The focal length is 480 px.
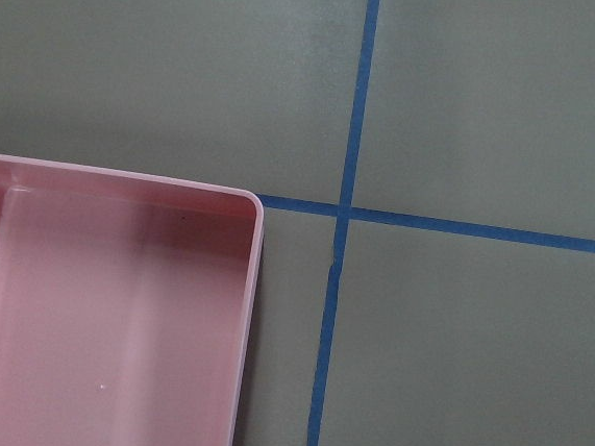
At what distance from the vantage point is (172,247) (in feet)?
1.333

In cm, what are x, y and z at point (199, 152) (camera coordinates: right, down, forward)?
(-8.4, -6.1, 41.4)

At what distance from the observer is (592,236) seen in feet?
1.315

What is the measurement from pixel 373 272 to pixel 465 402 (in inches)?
5.03

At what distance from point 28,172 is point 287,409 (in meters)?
0.271

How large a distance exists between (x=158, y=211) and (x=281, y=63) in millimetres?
166

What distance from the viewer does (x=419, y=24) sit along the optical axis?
41.6cm

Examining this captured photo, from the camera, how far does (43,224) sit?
1.347 ft

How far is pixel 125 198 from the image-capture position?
0.404 meters

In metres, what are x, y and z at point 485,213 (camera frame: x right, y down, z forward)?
(0.157, -0.008, 0.404)

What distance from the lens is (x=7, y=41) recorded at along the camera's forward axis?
42.5cm

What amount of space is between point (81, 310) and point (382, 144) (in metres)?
0.290

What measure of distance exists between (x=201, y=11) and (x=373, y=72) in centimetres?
16.1

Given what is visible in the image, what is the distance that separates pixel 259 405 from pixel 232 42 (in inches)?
12.22

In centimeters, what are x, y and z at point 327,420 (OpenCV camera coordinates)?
(2.5, 16.1, 39.6)

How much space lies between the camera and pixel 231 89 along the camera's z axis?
417 millimetres

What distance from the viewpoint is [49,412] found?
0.400 metres

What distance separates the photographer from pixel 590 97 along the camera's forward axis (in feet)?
1.339
